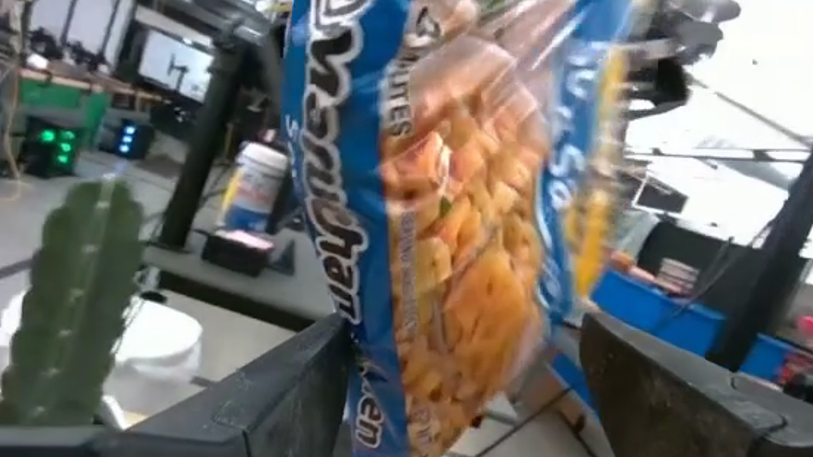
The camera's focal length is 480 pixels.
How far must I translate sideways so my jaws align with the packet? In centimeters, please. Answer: left by 0.5 cm
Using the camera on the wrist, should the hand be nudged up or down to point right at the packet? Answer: up
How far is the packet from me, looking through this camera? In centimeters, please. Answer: 8.5 cm
